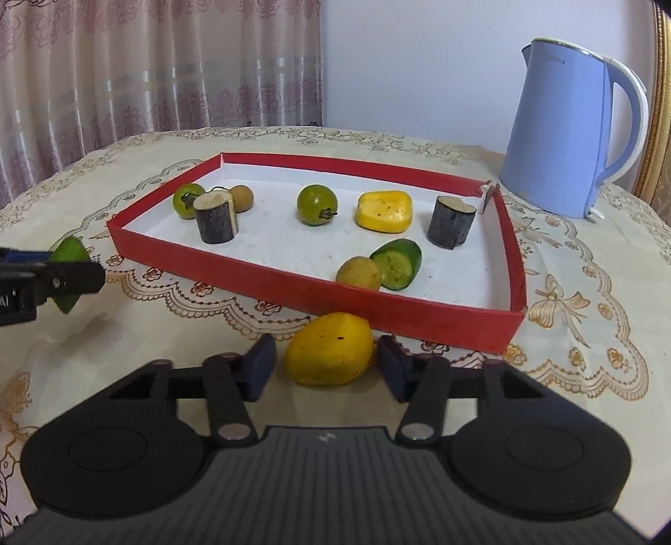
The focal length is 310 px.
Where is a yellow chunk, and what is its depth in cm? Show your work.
Location: (383, 211)
Endpoints: (355, 212), (412, 212)
Apparent size = 412 - 355 = 57 px
Physical size ≈ 4.9 cm
Distance = focal length × physical size / apparent size = 310 × 4.9 / 57 = 26.6 cm
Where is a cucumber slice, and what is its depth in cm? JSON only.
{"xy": [397, 263], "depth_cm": 18.7}
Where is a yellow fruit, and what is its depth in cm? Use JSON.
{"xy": [329, 349], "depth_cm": 14.3}
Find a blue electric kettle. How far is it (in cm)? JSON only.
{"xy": [566, 129], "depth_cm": 27.0}
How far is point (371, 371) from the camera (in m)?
0.16
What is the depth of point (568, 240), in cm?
26.9
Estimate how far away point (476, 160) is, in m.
0.45
